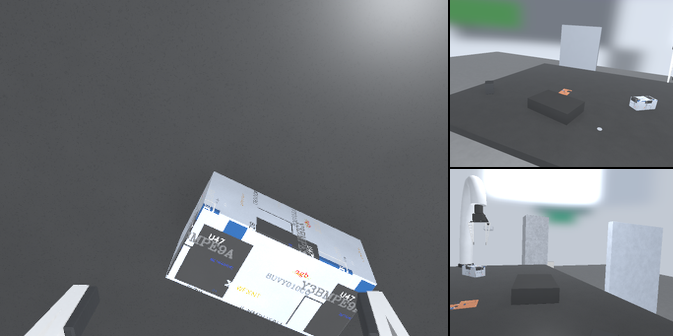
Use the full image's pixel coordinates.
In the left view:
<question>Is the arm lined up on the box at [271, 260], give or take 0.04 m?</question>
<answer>No</answer>
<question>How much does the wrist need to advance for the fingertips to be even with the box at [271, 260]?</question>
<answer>About 10.4 cm, forward only.</answer>
